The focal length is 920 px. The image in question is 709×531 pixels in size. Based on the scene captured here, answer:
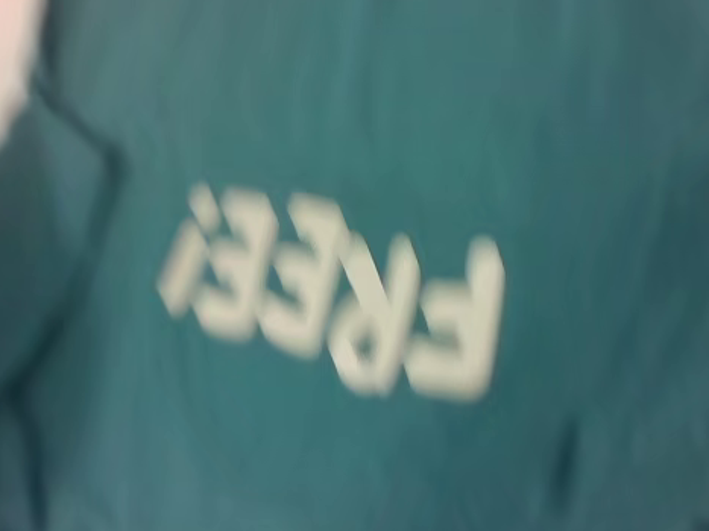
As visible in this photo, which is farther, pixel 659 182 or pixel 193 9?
pixel 193 9

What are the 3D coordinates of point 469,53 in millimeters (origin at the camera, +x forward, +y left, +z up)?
(344, -43, 79)

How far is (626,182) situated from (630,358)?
5.6 centimetres

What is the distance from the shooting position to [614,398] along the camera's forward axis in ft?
0.908

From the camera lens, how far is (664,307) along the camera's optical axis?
27.5 cm

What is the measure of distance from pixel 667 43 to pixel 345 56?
0.135 meters

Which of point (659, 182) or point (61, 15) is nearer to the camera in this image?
point (659, 182)

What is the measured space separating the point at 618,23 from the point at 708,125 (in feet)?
0.167

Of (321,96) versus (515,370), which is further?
(321,96)

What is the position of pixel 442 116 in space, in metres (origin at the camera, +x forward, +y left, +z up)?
(0.344, -0.033, 0.056)

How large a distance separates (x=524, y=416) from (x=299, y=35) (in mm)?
201

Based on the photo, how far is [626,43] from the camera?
304 mm

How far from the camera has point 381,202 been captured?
13.77 inches

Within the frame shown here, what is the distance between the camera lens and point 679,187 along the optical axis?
28.0cm

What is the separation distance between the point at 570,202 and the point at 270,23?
0.182m

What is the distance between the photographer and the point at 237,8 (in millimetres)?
435

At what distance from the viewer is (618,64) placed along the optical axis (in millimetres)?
304

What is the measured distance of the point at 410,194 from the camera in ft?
1.125

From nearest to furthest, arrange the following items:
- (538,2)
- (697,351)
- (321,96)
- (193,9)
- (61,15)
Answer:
(697,351) → (538,2) → (321,96) → (193,9) → (61,15)

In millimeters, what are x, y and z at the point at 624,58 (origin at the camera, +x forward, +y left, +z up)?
(303, -89, 68)

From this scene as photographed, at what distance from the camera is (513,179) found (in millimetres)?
317

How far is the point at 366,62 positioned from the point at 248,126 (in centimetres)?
6.6

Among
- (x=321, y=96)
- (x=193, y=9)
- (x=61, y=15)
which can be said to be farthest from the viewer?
(x=61, y=15)
